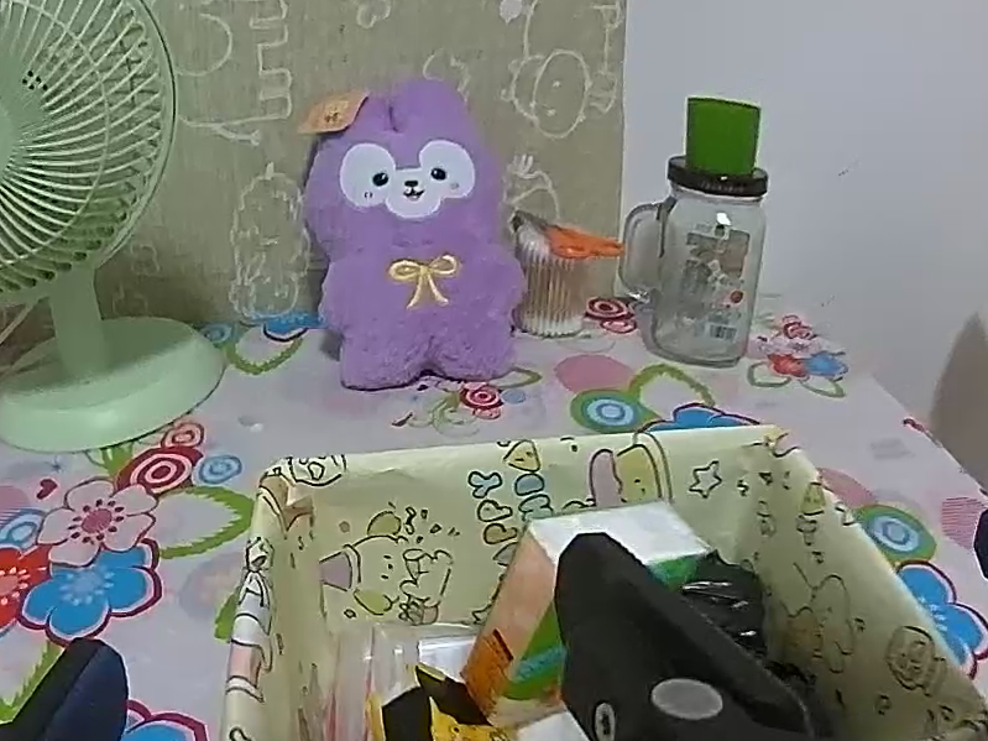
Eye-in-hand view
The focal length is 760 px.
**Question:** Plotting raw top-origin pixel (x, y) centers on a standard y-up chart, which point sits nearer the chart's bottom, the green lid or the purple plush?
a) the purple plush
b) the green lid
**Answer:** b

**Question:** Making a two-panel strip of the green lid and the purple plush arranged as they are in the photo, which panel goes on the left, the green lid or the purple plush?
a) the purple plush
b) the green lid
**Answer:** a

**Question:** Treating the image as a 2D array with row 0 at the bottom, is the green lid in a higher-numbered row than the purple plush?
a) yes
b) no
**Answer:** a

**Question:** Measured horizontally, which is nearer the right border of the photo: the purple plush or the green lid?
a) the purple plush
b) the green lid
**Answer:** b

